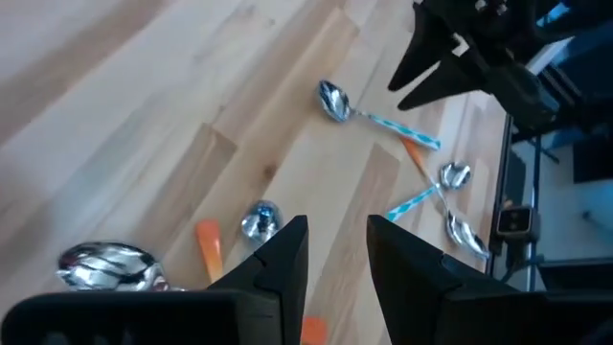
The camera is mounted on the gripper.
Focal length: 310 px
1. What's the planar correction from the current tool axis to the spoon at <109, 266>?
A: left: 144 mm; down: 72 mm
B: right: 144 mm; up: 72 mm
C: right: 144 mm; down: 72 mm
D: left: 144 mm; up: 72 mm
A
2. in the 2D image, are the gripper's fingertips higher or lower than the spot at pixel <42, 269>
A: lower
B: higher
B
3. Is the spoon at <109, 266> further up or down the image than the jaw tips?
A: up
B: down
B
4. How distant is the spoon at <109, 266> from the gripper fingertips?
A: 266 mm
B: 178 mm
B
